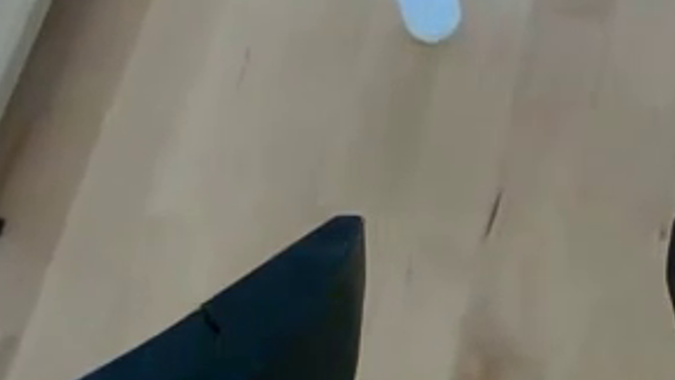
- Give me the depth of point 277,240. Use cm. A rough figure will do. Say it as you would aloud.
- forty-three centimetres
- Tell me which of point 509,109 and point 137,17 is more distant from the lens.
- point 137,17
- Calculate the distance from point 444,59 to point 509,109. Use cm. A rough figure will do. Say it as you would aloud.
- five centimetres
- What's the z-distance of point 521,268 from the camera (cm)? A rough figure will do. Say it as you would aloud.
- thirty-nine centimetres
- Range to point 444,59 (cm)? A rough figure will do. Say it as you would aloud.
- forty-three centimetres
- depth from camera for point 90,275
Use cm. A rough figure will do. Say it as you would aloud.
- forty-five centimetres
- What's the distance between point 521,268 and point 341,8 (cm)? A rough figure will do. Say it as you would aloud.
- nineteen centimetres
- Point 90,275 and point 137,17: distance (cm)? A rough figure will do. Say it as you would aloud.
- sixteen centimetres
